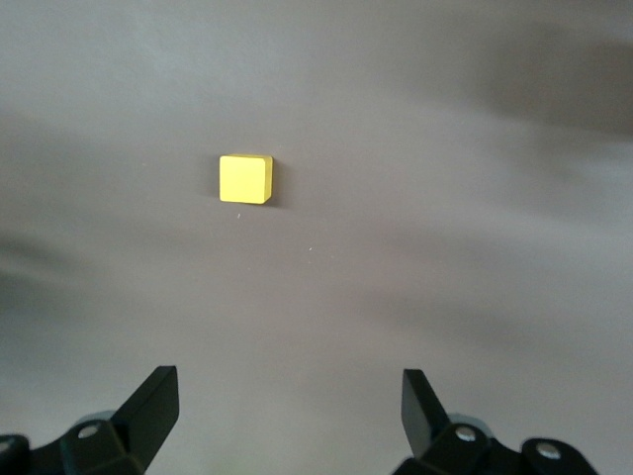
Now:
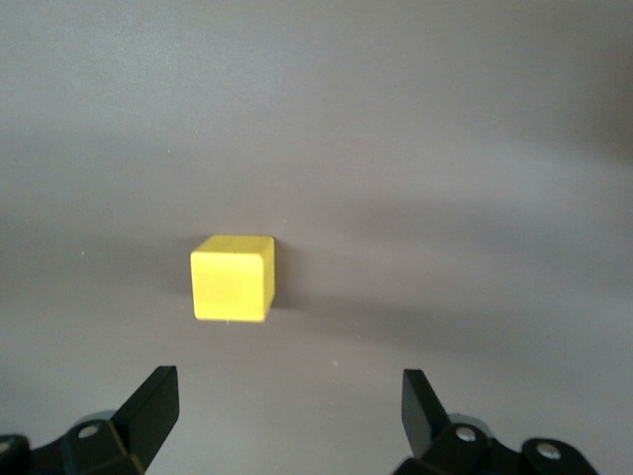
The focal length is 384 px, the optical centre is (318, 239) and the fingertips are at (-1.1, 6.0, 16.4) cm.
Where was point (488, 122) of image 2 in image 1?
[414, 85]
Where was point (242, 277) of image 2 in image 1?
[252, 174]
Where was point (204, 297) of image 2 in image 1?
[226, 185]
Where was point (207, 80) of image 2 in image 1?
[234, 51]
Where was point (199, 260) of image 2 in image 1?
[225, 160]
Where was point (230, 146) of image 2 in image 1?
[246, 95]
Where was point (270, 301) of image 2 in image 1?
[268, 194]
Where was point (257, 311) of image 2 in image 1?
[260, 197]
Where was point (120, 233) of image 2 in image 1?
[170, 150]
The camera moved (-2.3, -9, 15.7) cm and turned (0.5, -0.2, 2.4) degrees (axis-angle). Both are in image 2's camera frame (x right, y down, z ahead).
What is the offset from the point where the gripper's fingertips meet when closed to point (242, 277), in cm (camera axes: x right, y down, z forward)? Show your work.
Same point in image 1: (252, 174)
Lens distortion: small
Without the rotation = (252, 174) rotated by (-0.5, 0.2, -2.4) degrees = (251, 180)
Disparity in y = 180 − 277 = -97 px
Pixels from centre = 180 − 239 = -59 px
Depth = (focal length × move down − pixels from centre × move ahead) / disparity = (384 × (-9) − (-59) × 15.7) / (-97) = (-3456 − (-926.3)) / (-97) = -2529.7 / (-97) = 26.1 cm
Right of the camera = (x − centre x) × depth / focal length = (242 − 318) × 26.1 / 384 = -5.2 cm
Down from the camera = (y − centre y) × depth / focal length = (277 − 239) × 26.1 / 384 = 2.6 cm
Offset = (right, down, depth) − fingertips = (-5.2, 2.6, 26.1) − (-1.1, 6.0, 16.4) = (-4.1, -3.4, 9.7) cm
If I closed now, would that point be between the fingertips? no
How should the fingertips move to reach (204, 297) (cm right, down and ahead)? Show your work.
Same point in image 1: (226, 185)
Lens distortion: small
Without the rotation = (226, 185) rotated by (-0.5, 0.2, -2.4) degrees = (225, 192)
Disparity in y = 192 − 297 = -105 px
Pixels from centre = 192 − 239 = -47 px
Depth = (focal length × move down − pixels from centre × move ahead) / disparity = (384 × (-9) − (-47) × 15.7) / (-105) = (-3456 − (-737.9)) / (-105) = -2718.1 / (-105) = 25.9 cm
Right of the camera = (x − centre x) × depth / focal length = (204 − 318) × 25.9 / 384 = -7.7 cm
Down from the camera = (y − centre y) × depth / focal length = (297 − 239) × 25.9 / 384 = 3.9 cm
Offset = (right, down, depth) − fingertips = (-7.7, 3.9, 25.9) − (-1.1, 6.0, 16.4) = (-6.6, -2.1, 9.5) cm
If I closed now, would that point be between the fingertips? no
